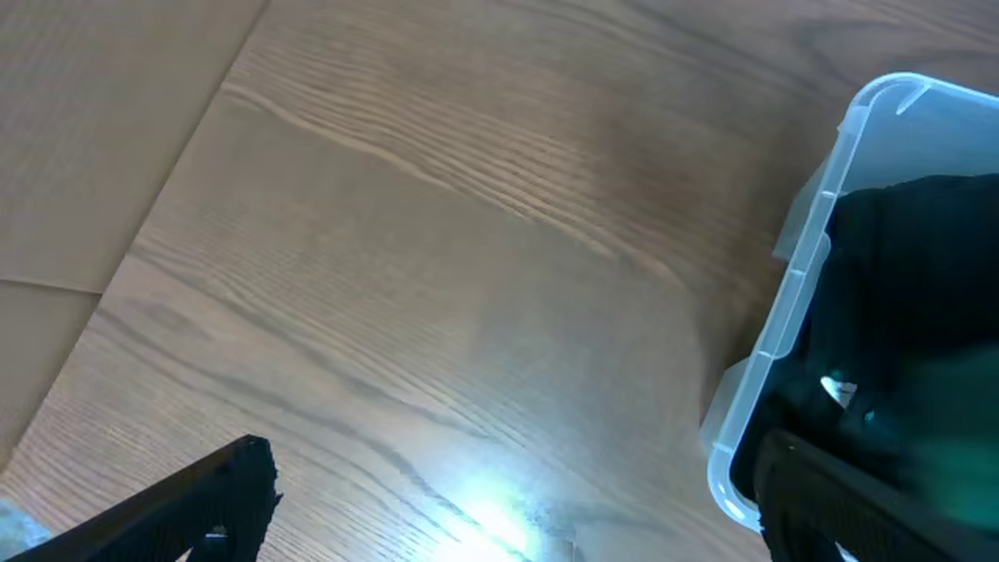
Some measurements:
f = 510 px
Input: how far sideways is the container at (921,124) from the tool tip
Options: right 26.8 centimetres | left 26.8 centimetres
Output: right 26.8 centimetres
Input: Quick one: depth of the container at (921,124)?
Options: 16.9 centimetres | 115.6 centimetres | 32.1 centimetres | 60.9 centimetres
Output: 32.1 centimetres
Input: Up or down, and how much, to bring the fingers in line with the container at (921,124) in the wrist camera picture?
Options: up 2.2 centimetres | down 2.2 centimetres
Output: up 2.2 centimetres
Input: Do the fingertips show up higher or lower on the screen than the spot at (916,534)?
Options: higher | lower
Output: higher
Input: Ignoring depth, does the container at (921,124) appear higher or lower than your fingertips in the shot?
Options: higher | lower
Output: higher
